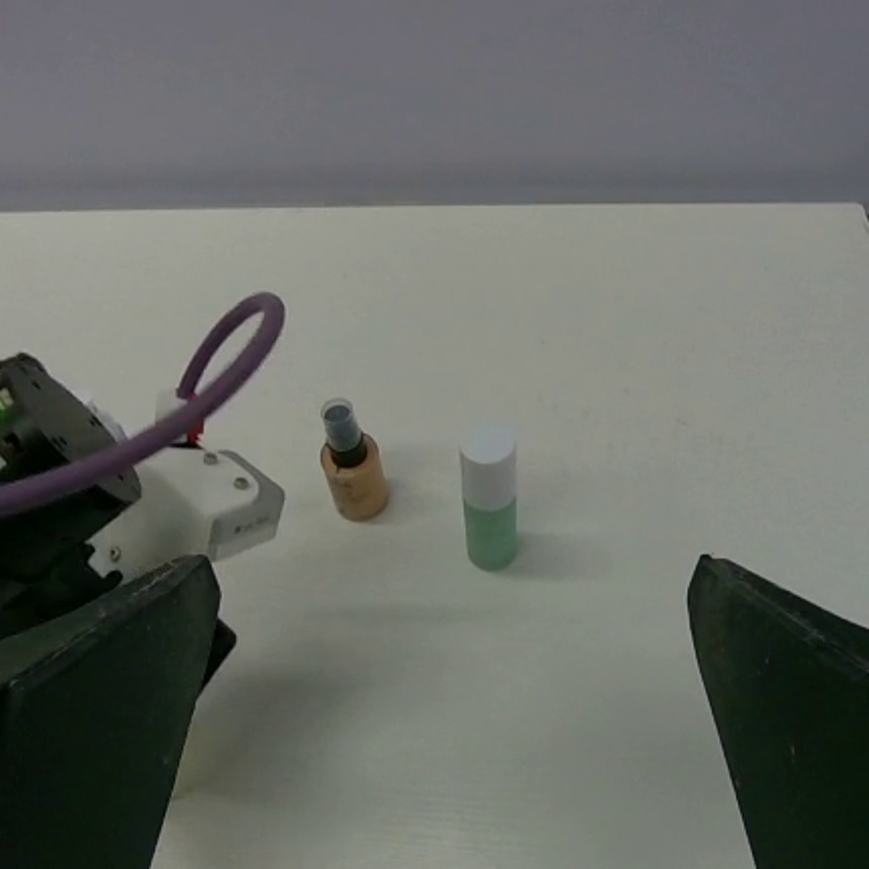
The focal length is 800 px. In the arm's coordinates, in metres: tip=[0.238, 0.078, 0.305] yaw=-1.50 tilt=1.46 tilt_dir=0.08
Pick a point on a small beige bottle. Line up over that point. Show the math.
Small beige bottle: pixel (349, 476)
Going straight down, the gripper lands at: (486, 846)
Error right in the image ~ -0.076 m
Error up in the image ~ 0.197 m
Image right, in the arm's axes = (cos(yaw), sin(yaw)) = (cos(-1.50), sin(-1.50)) = (0.071, -0.997)
Image up, in the arm's axes = (-sin(yaw), cos(yaw)) = (0.997, 0.071)
Move = error right * image right + error up * image up = -0.076 * (0.071, -0.997) + 0.197 * (0.997, 0.071) = (0.191, 0.090) m
Goal = tip + move = (0.238, 0.078) + (0.191, 0.090) = (0.429, 0.168) m
Distance to move = sqrt(0.191**2 + 0.090**2) = 0.211 m
Lined up before moving (within 0.02 m)? 0.211 >= 0.02, so no
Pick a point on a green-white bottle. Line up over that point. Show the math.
Green-white bottle: pixel (492, 503)
Going straight down, the gripper lands at: (486, 846)
Error right in the image ~ 0.009 m
Error up in the image ~ 0.159 m
Image right, in the arm's axes = (cos(yaw), sin(yaw)) = (cos(-1.50), sin(-1.50)) = (0.071, -0.997)
Image up, in the arm's axes = (-sin(yaw), cos(yaw)) = (0.997, 0.071)
Move = error right * image right + error up * image up = 0.009 * (0.071, -0.997) + 0.159 * (0.997, 0.071) = (0.159, 0.002) m
Goal = tip + move = (0.238, 0.078) + (0.159, 0.002) = (0.397, 0.080) m
Distance to move = sqrt(0.159**2 + 0.002**2) = 0.159 m
Lined up before moving (within 0.02 m)? 0.159 >= 0.02, so no
